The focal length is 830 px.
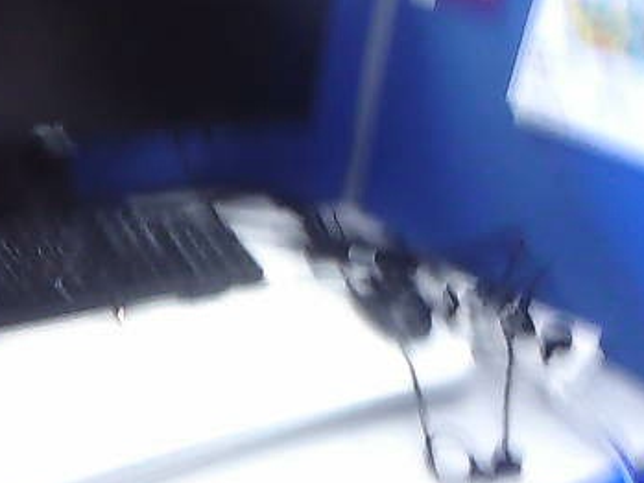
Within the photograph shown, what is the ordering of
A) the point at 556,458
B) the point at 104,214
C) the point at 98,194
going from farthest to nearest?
the point at 98,194, the point at 104,214, the point at 556,458

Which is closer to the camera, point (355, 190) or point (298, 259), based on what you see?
point (298, 259)

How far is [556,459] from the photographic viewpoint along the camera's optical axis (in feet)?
2.510

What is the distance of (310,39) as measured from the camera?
930 mm

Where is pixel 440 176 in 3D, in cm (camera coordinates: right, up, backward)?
(16.0, 8.9, -112.7)

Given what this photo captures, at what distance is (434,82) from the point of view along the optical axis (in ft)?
3.646

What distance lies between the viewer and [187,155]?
1.084 metres

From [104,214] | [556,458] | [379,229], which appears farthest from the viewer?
[379,229]

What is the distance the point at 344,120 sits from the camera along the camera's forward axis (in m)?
1.220

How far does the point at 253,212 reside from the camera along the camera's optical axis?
3.448ft

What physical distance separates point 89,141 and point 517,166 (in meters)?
0.500

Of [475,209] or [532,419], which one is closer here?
[532,419]

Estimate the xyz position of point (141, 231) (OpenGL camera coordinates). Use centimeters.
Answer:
(-19.2, 1.1, -89.0)

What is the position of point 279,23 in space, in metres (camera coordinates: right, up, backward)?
(-0.046, 0.238, -0.896)

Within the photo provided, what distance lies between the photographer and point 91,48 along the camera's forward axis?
2.597ft

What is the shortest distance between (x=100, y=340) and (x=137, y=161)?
35.5 centimetres

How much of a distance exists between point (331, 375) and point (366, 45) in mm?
591

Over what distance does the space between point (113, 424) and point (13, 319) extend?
0.517 ft

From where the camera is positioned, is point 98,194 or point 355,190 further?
point 355,190

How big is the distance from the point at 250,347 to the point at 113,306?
0.134 m

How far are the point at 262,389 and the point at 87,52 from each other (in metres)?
0.360

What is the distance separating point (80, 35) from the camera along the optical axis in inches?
30.69

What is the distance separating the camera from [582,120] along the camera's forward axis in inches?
36.23
